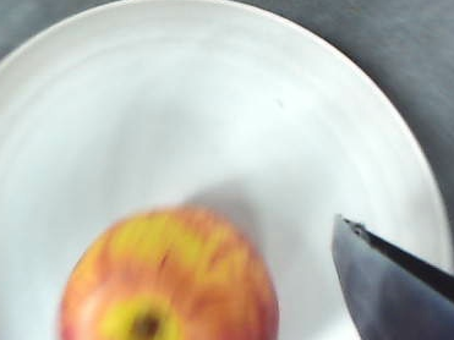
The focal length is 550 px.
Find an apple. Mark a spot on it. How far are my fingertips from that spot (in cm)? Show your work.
Where the fingertips would meet: pixel (155, 229), depth ~ 13.4 cm
Apple: pixel (171, 292), depth ~ 15.5 cm
Forward = object depth - fingertip depth = 15.5 - 13.4 = 2.1 cm
Right of the fingertips ~ 0.5 cm
Down from the fingertips ~ 2.2 cm
Distance = sqrt(forward**2 + right**2 + down**2) = sqrt(2.1**2 + 0.5**2 + 2.2**2) = 3.1 cm
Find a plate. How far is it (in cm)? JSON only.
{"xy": [152, 100], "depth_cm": 23.2}
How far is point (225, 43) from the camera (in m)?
0.22
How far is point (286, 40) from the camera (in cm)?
20.9
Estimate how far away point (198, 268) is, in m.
0.16
